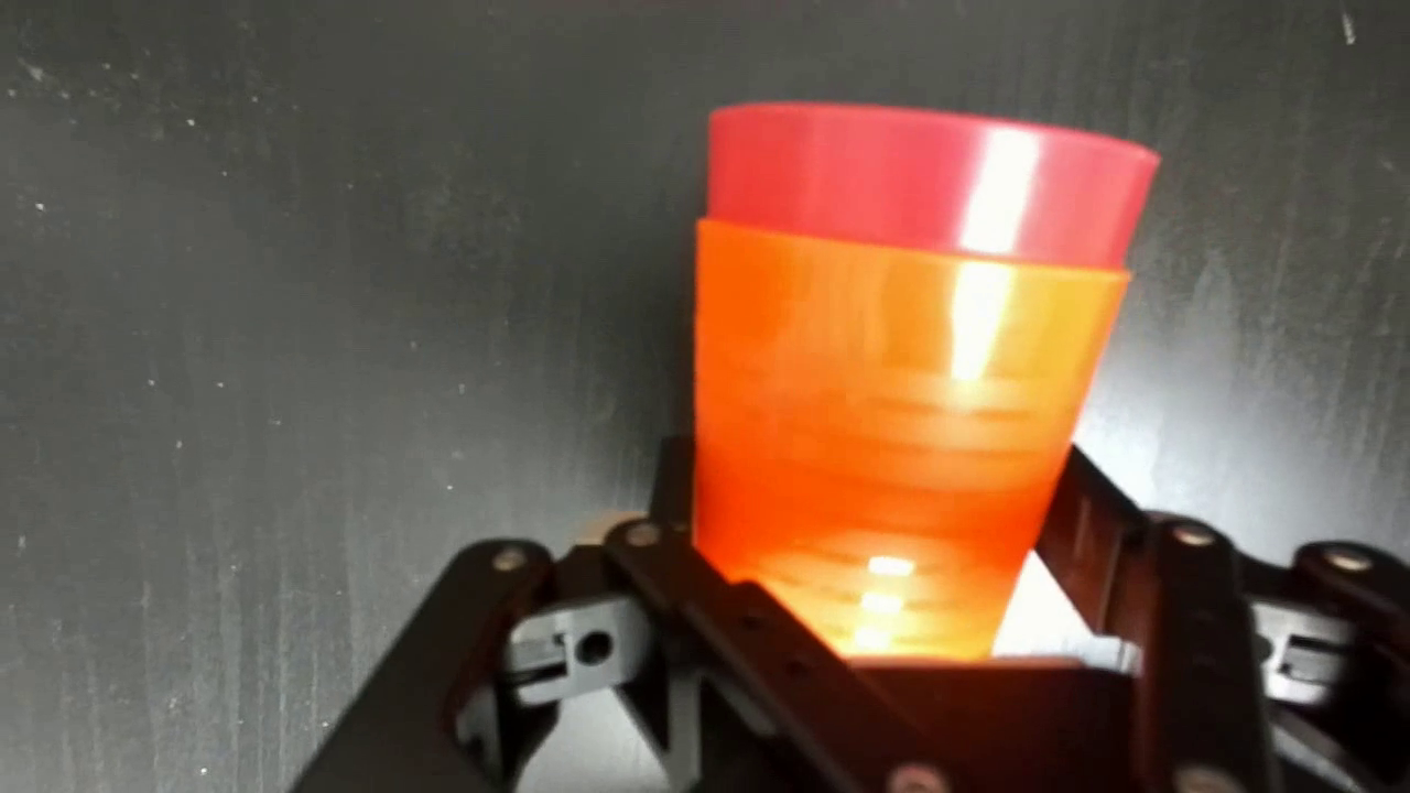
The distance from the orange plastic cup at (898, 361) to the red cup at (942, 183) is 1.0 inches.
In reality, the red cup at (942, 183) is 0.7 inches wide.
A ruler laid along the red cup at (942, 183) would read about 2.7 inches.
Measured from the camera, the orange plastic cup at (898, 361) is 4.6 inches away.
